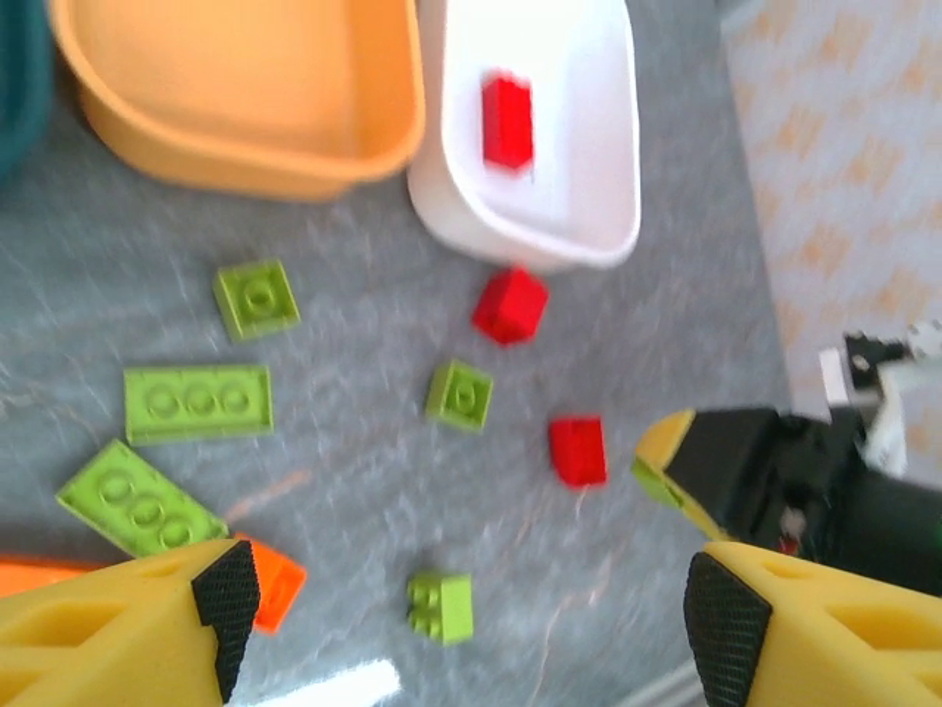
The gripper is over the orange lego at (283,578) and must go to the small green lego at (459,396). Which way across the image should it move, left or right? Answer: Right
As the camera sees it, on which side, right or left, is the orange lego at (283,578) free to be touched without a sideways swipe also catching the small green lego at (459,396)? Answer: Left
